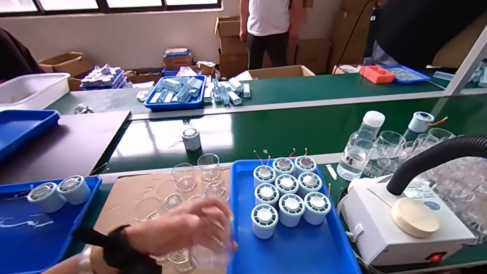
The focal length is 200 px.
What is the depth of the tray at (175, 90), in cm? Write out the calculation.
Endpoints: (143, 103), (203, 100)
Actual size ≈ 29.7 cm
Apparent size = √((203 - 143)² + (103 - 100)²) = 60 px
Distance = focal length · actual size / apparent size = 200 · 29.7 / 60 = 99.0 cm
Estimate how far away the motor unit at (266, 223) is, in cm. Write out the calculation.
Endpoints: (264, 203), (264, 239)
Actual size ≈ 8.1 cm
Apparent size = 239 - 203 = 36 px
Distance = focal length · actual size / apparent size = 200 · 8.1 / 36 = 45.0 cm
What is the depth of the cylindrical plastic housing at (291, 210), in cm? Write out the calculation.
Endpoints: (291, 193), (291, 227)
Actual size ≈ 8.0 cm
Apparent size = 227 - 193 = 34 px
Distance = focal length · actual size / apparent size = 200 · 8.0 / 34 = 47.1 cm
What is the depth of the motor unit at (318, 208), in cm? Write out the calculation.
Endpoints: (316, 191), (316, 225)
Actual size ≈ 8.0 cm
Apparent size = 225 - 191 = 34 px
Distance = focal length · actual size / apparent size = 200 · 8.0 / 34 = 47.1 cm
